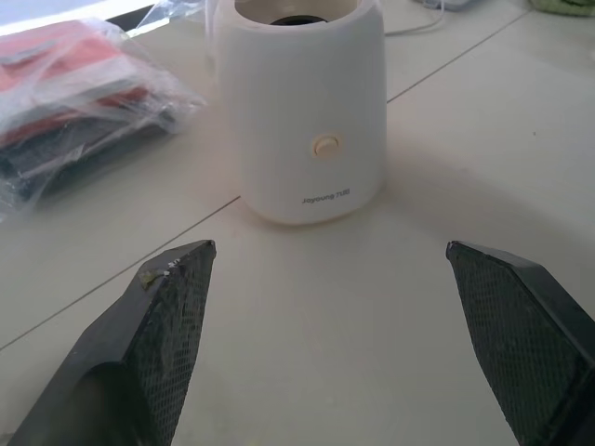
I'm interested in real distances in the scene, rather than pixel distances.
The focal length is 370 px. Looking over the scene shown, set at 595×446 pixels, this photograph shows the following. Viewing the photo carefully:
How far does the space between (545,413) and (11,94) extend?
0.48 m

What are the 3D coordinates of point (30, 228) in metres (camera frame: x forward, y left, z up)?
(0.333, 0.246, -0.003)

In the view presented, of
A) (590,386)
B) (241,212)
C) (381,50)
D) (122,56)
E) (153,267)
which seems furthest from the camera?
(122,56)

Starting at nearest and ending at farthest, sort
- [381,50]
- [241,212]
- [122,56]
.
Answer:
[381,50] → [241,212] → [122,56]

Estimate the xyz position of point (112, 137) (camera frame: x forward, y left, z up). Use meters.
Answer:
(0.380, 0.193, 0.092)

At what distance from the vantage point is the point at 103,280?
0.29 metres

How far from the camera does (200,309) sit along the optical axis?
0.300ft

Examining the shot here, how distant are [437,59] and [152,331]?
0.49 metres

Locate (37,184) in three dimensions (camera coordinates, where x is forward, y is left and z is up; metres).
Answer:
(0.358, 0.257, 0.040)

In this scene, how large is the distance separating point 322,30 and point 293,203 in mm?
128

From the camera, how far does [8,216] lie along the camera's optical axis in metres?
0.34

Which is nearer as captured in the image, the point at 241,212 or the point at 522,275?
the point at 522,275

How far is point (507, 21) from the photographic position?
0.50 m

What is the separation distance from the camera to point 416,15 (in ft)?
1.72

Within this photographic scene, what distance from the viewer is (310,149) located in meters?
0.26

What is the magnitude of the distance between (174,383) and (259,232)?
9.34 inches

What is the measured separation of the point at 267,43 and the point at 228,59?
0.03 meters

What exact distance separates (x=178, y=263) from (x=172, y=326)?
0.044ft

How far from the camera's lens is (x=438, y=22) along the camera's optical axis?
0.51 m

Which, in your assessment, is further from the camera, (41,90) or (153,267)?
(41,90)

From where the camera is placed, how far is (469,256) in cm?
9.1

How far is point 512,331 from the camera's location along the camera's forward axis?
72 mm

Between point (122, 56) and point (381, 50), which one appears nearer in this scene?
point (381, 50)
